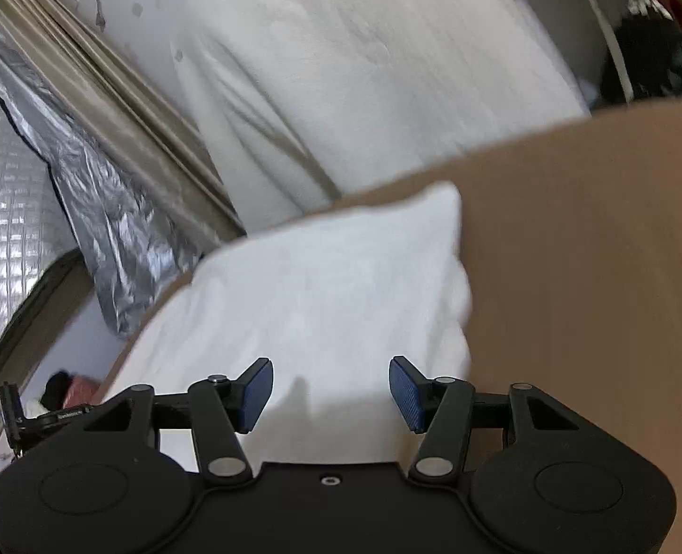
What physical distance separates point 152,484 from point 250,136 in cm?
76.3

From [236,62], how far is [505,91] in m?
0.51

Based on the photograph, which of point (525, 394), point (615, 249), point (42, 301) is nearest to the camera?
point (525, 394)

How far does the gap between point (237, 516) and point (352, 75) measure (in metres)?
0.65

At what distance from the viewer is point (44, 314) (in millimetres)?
828

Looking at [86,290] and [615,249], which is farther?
[86,290]

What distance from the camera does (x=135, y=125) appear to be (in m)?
1.01

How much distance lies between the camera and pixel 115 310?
967mm

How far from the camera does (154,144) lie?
1.06 meters

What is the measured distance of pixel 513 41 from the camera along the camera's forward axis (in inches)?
18.37

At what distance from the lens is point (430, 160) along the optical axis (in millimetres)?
587

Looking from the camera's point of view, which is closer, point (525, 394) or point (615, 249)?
point (525, 394)

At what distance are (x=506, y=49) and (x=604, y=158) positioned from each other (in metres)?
0.40

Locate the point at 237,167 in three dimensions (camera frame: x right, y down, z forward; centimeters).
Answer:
(-25.0, -26.8, 80.6)

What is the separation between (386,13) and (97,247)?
42.85 inches

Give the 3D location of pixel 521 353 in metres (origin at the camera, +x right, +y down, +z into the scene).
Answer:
(0.104, 0.043, 0.181)

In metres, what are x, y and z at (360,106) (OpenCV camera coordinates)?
(0.036, -0.302, 0.573)

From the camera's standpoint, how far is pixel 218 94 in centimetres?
66.8

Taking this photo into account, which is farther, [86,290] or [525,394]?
[86,290]

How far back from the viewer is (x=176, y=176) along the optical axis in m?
1.11

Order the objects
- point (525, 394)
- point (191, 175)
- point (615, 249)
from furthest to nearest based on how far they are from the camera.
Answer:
point (191, 175)
point (615, 249)
point (525, 394)

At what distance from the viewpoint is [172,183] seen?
3.574 feet

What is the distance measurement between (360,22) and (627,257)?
1.901 feet
